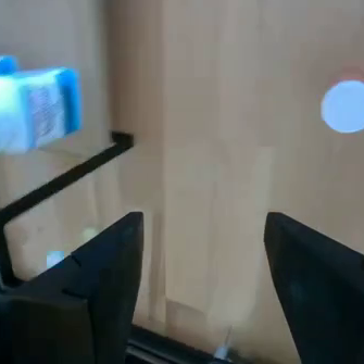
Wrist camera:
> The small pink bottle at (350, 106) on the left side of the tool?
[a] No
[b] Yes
a
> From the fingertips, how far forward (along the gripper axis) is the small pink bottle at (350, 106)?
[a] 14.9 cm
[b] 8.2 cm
b
